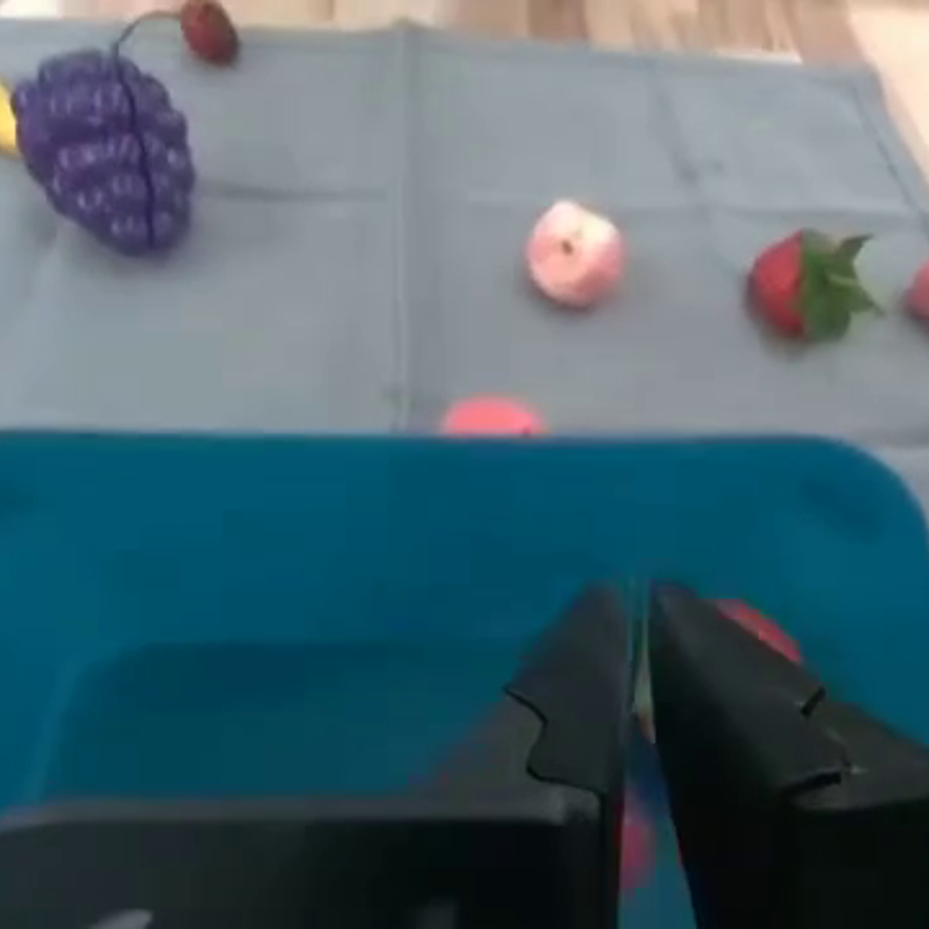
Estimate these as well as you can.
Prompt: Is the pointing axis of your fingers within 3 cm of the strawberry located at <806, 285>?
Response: no

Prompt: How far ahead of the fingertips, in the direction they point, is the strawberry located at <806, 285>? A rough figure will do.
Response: about 18 cm

